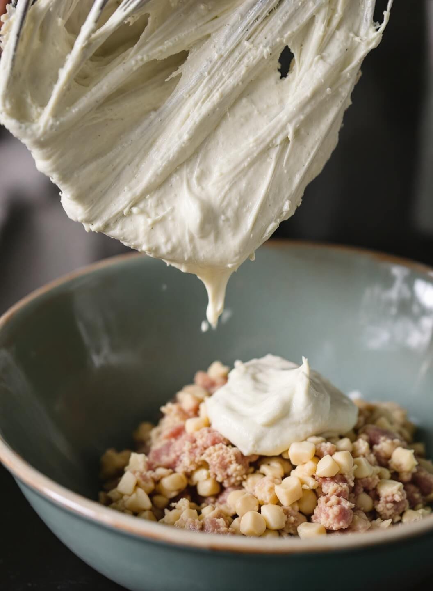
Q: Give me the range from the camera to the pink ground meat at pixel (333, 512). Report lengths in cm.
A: 37.7 cm.
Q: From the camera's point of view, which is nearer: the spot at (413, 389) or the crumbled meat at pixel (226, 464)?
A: The crumbled meat at pixel (226, 464).
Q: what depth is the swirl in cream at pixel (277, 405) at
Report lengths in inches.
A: 16.0 in.
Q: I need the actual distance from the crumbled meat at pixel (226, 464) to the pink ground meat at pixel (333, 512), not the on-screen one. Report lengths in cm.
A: 5.1 cm.
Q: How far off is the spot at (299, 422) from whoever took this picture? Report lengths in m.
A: 0.406 m.
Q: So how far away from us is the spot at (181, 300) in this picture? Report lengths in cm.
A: 50.4 cm.
